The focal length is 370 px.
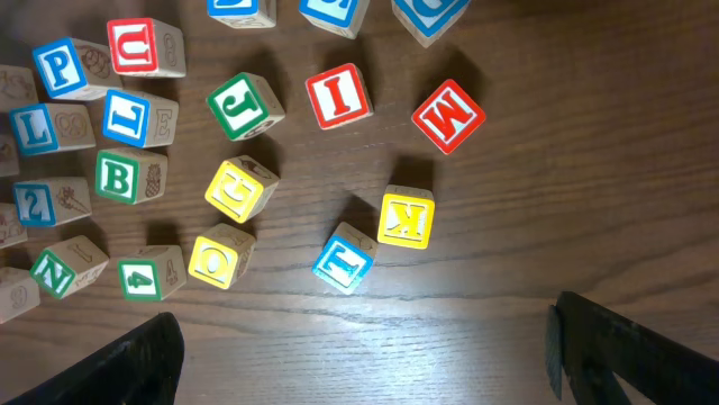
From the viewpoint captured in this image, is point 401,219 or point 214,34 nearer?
point 401,219

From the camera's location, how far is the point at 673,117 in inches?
8.24

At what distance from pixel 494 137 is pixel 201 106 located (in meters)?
0.194

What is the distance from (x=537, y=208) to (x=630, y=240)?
6.1 centimetres

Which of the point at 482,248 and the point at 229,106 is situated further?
the point at 482,248

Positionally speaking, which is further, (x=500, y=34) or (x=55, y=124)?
(x=55, y=124)

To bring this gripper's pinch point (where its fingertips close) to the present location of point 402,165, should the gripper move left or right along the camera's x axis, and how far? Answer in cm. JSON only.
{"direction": "right", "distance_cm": 3.1}

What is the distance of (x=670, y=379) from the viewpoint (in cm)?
6.0

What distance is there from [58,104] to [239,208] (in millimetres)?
143

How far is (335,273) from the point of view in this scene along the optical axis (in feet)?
0.748

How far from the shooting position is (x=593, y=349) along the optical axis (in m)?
0.079

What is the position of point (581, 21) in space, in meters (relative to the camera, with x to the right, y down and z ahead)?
(0.129, -0.102, 0.206)

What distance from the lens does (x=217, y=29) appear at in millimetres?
235

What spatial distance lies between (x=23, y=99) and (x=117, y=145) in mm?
69

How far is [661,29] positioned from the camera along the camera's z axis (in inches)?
7.91

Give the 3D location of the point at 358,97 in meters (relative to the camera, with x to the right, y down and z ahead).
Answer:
(0.002, -0.057, 0.203)

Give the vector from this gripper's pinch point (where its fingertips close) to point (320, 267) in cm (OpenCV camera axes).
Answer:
(-2.2, 0.7, 13.3)

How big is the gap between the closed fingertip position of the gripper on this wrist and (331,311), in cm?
18.0

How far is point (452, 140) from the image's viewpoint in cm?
20.0

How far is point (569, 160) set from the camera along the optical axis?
0.222m

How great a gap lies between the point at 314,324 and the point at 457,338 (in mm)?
105

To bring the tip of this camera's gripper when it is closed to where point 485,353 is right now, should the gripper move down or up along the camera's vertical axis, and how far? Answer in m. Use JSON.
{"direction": "down", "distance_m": 0.074}

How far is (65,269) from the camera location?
0.256 m

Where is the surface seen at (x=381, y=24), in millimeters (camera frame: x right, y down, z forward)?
(16, -107, 221)

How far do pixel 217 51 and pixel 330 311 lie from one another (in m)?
0.196
